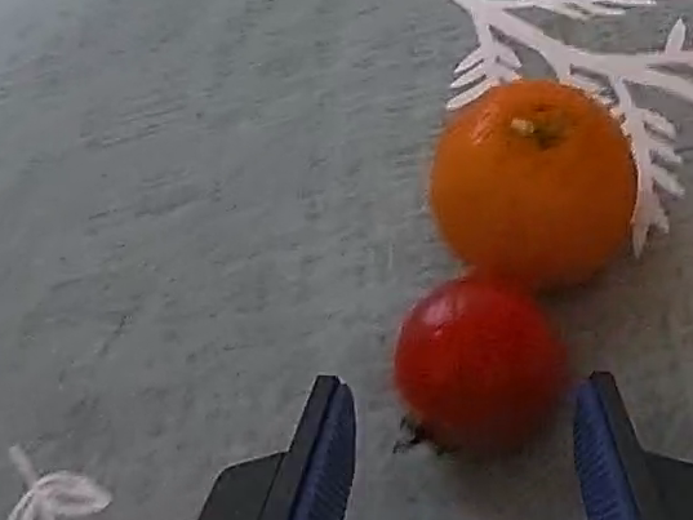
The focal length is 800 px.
> Hey, in this wrist-cam shot, is the orange located at <532, 185> down or up from the small red fruit located at <482, 370>?
up
> Is the small red fruit located at <482, 370> too wide to go between the gripper's fingers at their full opening of 1 cm? (Y/N)
Y
